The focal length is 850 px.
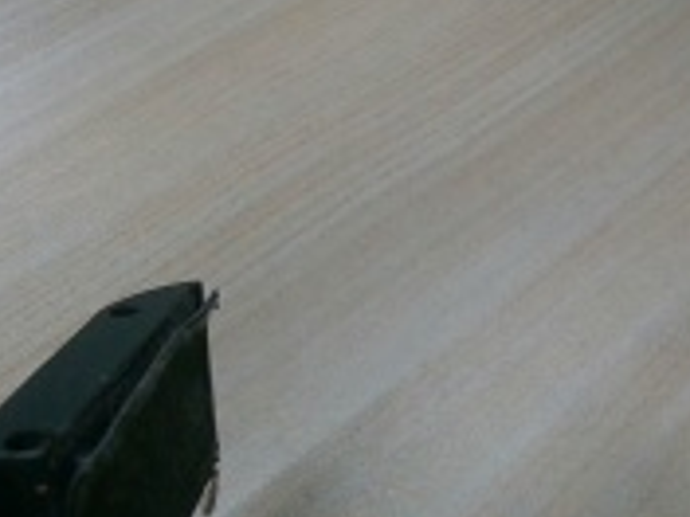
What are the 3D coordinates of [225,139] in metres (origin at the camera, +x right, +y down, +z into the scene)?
(-0.021, -0.022, 0.159)

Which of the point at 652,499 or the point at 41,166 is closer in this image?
the point at 652,499

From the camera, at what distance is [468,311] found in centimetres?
13.4

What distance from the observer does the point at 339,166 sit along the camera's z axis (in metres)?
0.153

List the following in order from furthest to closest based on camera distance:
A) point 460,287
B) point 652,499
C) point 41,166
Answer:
point 41,166 → point 460,287 → point 652,499

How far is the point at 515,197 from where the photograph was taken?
14.5cm

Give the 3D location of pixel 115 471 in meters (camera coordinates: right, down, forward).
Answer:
(-0.019, 0.018, 0.072)

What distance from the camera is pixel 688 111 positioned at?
0.153m

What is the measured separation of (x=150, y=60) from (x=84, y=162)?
27 millimetres

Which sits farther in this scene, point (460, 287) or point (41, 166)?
point (41, 166)

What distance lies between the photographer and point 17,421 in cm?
6.9

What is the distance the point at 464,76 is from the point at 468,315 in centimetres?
5.3

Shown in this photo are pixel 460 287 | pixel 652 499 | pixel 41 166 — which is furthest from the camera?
pixel 41 166

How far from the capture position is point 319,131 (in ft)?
0.517

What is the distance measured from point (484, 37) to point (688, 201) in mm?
53

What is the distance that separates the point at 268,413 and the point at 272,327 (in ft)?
0.048

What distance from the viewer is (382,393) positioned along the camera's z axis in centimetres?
12.8

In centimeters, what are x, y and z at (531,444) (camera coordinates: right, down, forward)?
(2.7, 2.7, 12.1)

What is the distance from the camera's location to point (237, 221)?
148 millimetres

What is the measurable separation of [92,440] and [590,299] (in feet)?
0.286

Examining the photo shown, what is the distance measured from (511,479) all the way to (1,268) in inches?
3.52

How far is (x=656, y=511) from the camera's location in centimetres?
11.4

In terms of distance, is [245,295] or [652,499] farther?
[245,295]
